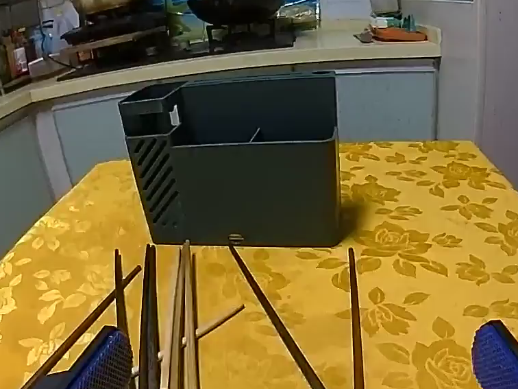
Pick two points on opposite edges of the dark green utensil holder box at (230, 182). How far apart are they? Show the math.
Real size: about 16.4 cm
Edge pixels: (226, 80), (233, 241)
Size in pixels = sqrt((233 - 226)^2 + (241 - 80)^2) = 161 px
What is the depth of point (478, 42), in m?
0.766
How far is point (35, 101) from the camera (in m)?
1.055
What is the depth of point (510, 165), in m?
0.882
